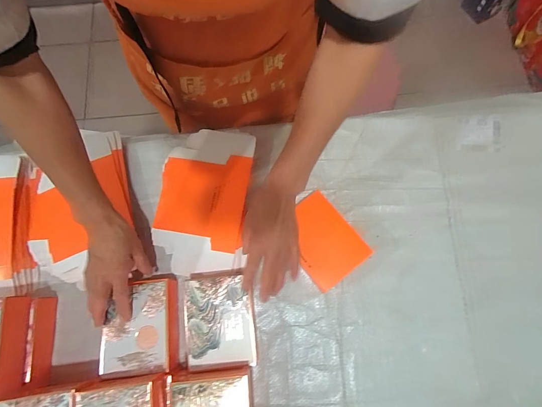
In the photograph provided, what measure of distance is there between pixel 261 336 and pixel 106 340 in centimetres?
22.7

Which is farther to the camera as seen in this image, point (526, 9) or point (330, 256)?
point (526, 9)

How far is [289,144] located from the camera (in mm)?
374

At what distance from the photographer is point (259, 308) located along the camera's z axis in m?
0.473

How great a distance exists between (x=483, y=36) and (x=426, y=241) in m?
1.570

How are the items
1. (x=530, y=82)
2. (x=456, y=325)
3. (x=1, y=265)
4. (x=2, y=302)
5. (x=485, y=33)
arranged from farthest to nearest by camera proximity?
1. (x=485, y=33)
2. (x=530, y=82)
3. (x=1, y=265)
4. (x=456, y=325)
5. (x=2, y=302)

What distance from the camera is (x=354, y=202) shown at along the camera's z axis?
1.713 ft

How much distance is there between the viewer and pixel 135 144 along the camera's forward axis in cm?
56.6

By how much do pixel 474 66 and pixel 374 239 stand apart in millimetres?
1536

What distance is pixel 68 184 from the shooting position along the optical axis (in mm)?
377

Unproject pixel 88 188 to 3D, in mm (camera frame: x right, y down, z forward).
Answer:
(-234, -19, 388)

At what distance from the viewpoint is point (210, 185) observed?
0.520 meters

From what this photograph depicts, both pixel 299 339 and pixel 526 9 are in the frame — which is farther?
pixel 526 9

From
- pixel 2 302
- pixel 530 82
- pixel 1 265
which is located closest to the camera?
pixel 2 302

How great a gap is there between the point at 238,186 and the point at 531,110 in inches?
22.53

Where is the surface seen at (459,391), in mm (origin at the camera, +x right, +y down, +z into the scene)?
(288, 287, 436)

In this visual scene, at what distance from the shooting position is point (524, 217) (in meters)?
0.530

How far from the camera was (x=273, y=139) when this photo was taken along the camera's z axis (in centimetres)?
57.0

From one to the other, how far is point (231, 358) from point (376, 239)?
0.985ft

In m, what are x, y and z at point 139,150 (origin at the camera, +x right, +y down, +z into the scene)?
(-0.243, -0.097, 0.564)

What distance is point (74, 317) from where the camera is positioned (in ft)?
1.604

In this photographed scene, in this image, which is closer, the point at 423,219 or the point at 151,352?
the point at 151,352

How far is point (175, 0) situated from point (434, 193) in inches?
18.75
